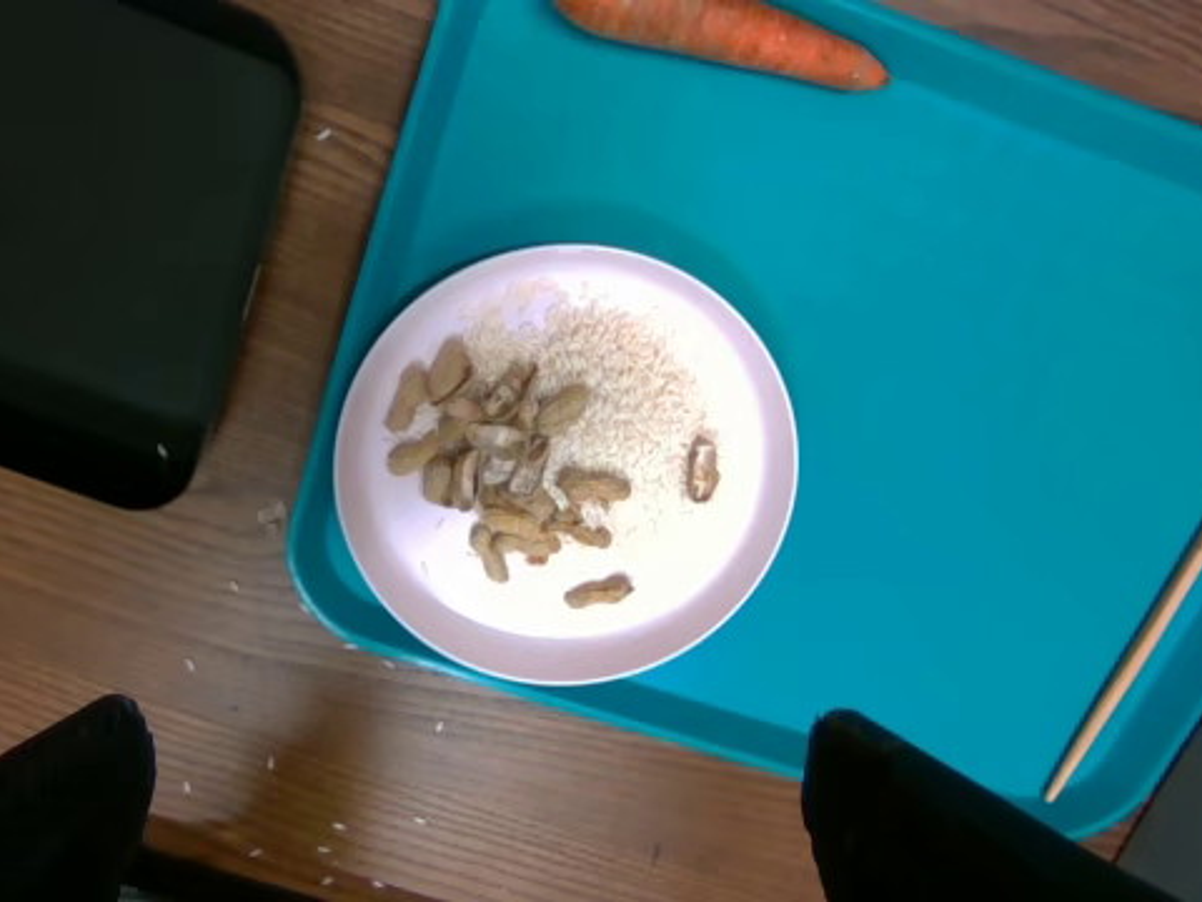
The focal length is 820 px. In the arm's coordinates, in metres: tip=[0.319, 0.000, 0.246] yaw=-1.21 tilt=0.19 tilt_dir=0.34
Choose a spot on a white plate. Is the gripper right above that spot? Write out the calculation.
White plate: pixel (504, 627)
Where the gripper would land: (477, 381)
Error right in the picture ≈ 0.012 m
Error up in the picture ≈ -0.113 m
Picture right, in the arm's axes = (cos(yaw), sin(yaw)) = (cos(-1.21), sin(-1.21)) = (0.353, -0.936)
Picture up, in the arm's axes = (-sin(yaw), cos(yaw)) = (0.936, 0.353)
Move = error right × picture right + error up × picture up = 0.012 × (0.353, -0.936) + (-0.113) × (0.936, 0.353) = (-0.102, -0.051) m
New position = tip + move = (0.319, 0.000) + (-0.102, -0.051) = (0.217, -0.051) m
Distance to move = √((-0.102)² + (-0.051)²) = 0.114 m
Lined up (within 0.02 m)? 0.114 ≥ 0.02, so no
